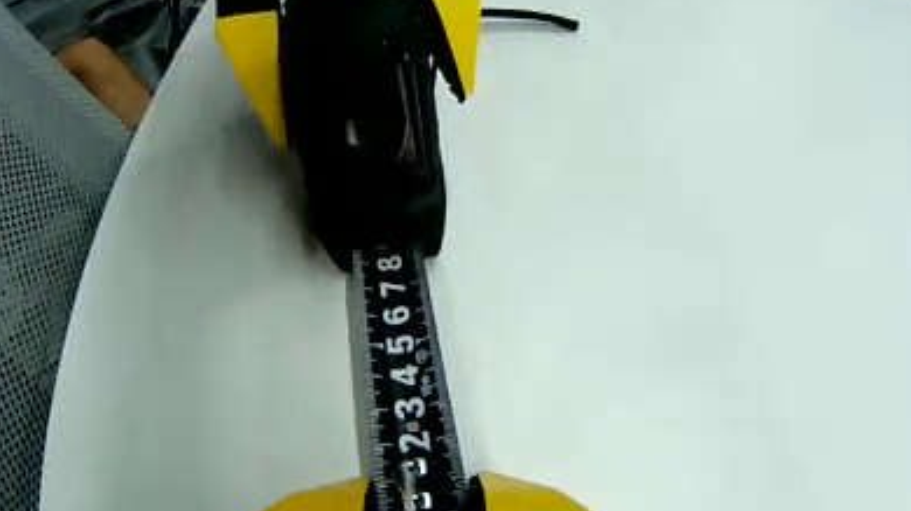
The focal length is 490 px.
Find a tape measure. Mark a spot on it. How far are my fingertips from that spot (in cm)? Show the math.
Where the fingertips would meet: at (441, 474), depth ≈ 12.5 cm
Tape measure: at (416, 470), depth ≈ 11.2 cm
Ahead = object depth - fingertip depth = 11.2 - 12.5 = -1.3 cm
Right of the fingertips ≈ -0.7 cm
Down from the fingertips ≈ -0.8 cm
Straight-line distance = sqrt(ahead^2 + right^2 + down^2) = sqrt((-1.3)^2 + (-0.7)^2 + (-0.8)^2) = 1.7 cm
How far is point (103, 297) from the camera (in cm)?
17.3
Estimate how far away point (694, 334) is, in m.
0.145
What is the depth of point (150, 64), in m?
1.111
